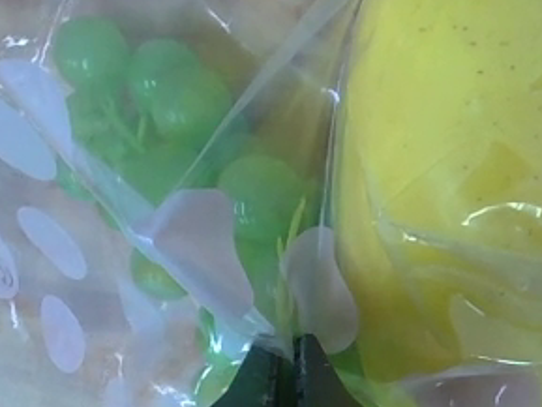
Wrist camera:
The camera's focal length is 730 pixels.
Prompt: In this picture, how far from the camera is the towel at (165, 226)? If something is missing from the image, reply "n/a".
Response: n/a

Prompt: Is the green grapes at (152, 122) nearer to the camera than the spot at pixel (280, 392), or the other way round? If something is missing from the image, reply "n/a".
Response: The spot at pixel (280, 392)

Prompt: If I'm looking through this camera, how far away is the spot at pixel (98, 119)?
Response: Around 20.3 cm

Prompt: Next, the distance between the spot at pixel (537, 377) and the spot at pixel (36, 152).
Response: Around 16.9 cm

